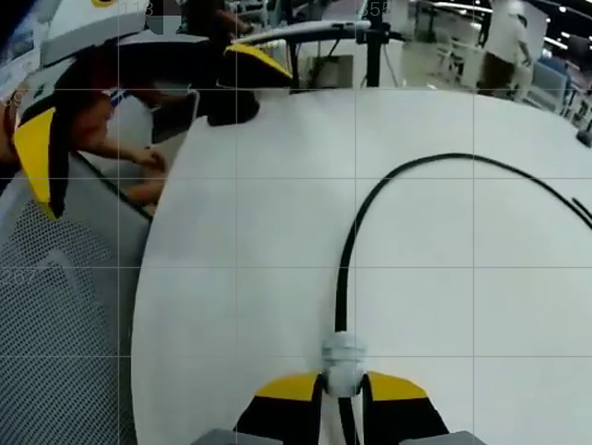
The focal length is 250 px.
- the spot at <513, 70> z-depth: 192 centimetres
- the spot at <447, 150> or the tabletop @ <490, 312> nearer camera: the tabletop @ <490, 312>
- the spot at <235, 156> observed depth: 32 centimetres
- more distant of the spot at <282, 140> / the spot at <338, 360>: the spot at <282, 140>
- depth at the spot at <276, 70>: 14 centimetres
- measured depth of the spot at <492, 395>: 10 centimetres
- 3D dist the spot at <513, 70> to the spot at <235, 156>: 374 centimetres
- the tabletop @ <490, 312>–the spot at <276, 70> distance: 22 centimetres
